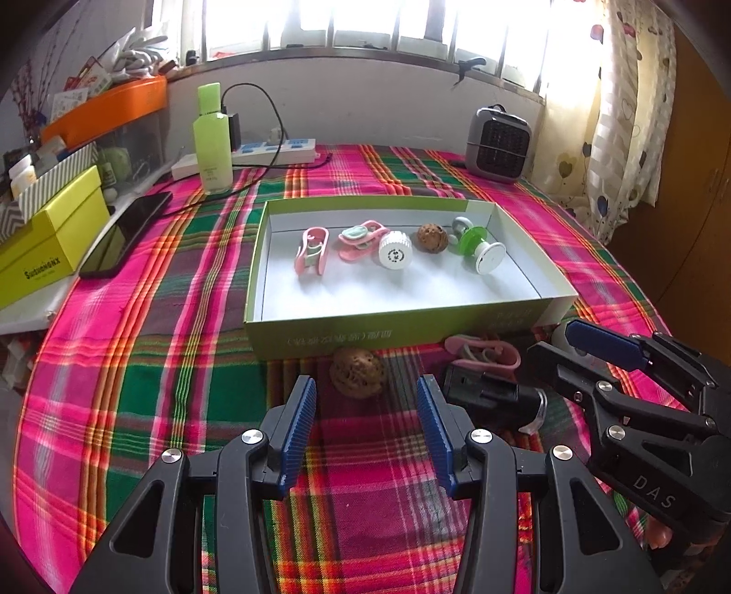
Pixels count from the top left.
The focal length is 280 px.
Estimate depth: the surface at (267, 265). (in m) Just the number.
0.220
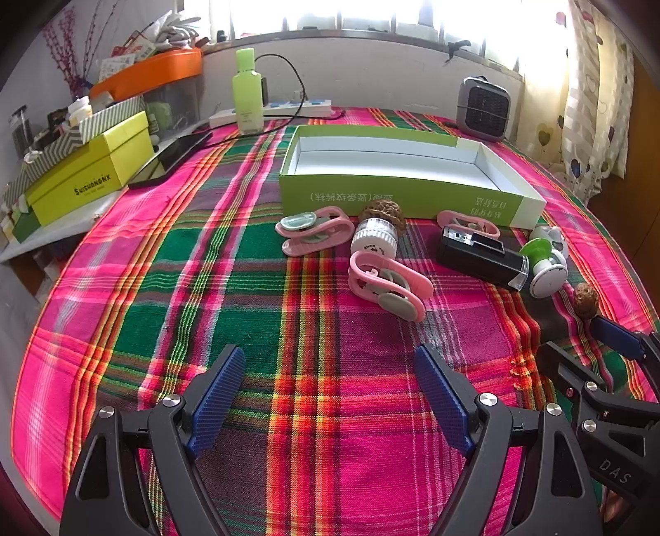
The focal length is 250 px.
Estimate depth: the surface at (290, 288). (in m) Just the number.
0.147
